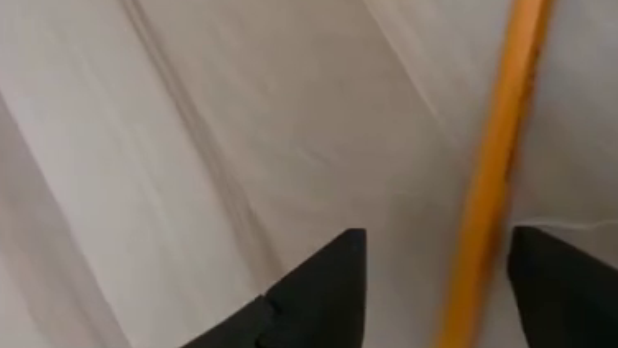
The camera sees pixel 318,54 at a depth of 4 inches.
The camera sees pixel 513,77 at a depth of 4 inches.
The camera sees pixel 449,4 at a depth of 4 inches.
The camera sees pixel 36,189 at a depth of 5 inches.
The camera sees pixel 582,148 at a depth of 4 inches.
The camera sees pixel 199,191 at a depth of 4 inches.
